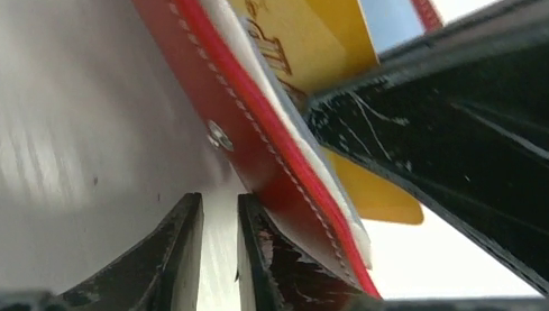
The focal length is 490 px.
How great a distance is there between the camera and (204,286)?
0.149 m

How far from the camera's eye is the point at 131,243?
0.437 feet

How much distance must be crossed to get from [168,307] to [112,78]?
0.068 meters

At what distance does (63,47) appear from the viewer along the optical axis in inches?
4.68

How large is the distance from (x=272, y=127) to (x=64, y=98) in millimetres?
58

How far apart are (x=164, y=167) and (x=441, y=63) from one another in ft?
0.267

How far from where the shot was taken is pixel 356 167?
0.121 metres

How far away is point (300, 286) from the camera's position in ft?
0.260

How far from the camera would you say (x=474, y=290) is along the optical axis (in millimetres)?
256

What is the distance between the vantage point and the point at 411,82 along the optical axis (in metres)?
0.095

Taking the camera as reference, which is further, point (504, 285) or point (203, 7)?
point (504, 285)

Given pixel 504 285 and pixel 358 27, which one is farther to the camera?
pixel 504 285

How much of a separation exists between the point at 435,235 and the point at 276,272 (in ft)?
0.532

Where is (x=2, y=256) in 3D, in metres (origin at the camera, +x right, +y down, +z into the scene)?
(-0.066, 0.025, 0.111)

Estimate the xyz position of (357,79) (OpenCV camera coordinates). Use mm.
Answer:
(17, -16, 105)

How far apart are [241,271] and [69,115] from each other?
63mm

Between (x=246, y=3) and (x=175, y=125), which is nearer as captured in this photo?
(x=246, y=3)

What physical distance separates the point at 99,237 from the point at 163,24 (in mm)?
61

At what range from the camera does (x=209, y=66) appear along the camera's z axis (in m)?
0.099

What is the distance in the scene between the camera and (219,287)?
15.3cm

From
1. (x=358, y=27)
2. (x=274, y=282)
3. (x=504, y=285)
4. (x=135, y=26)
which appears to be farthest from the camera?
(x=504, y=285)

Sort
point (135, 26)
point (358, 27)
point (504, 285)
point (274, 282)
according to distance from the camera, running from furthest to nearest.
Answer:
point (504, 285)
point (135, 26)
point (358, 27)
point (274, 282)

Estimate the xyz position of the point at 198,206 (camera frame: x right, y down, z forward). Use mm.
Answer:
(-21, 14, 130)
